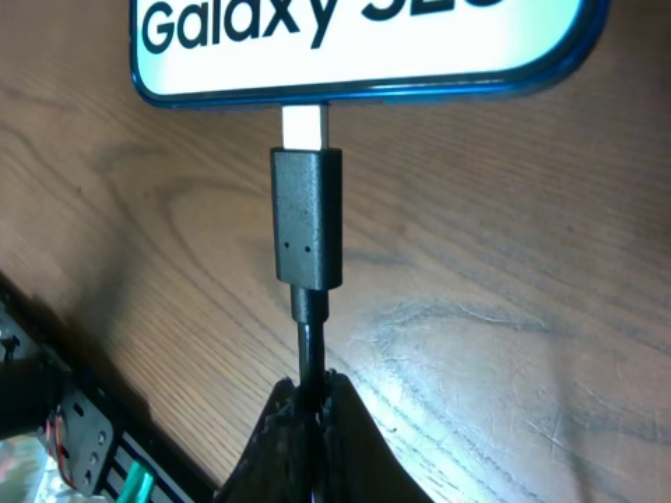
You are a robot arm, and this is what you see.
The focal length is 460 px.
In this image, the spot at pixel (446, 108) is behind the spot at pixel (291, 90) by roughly 7.5 inches.
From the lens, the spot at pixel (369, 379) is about 10.4 inches away.
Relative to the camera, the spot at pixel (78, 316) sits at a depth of 16.1 inches.
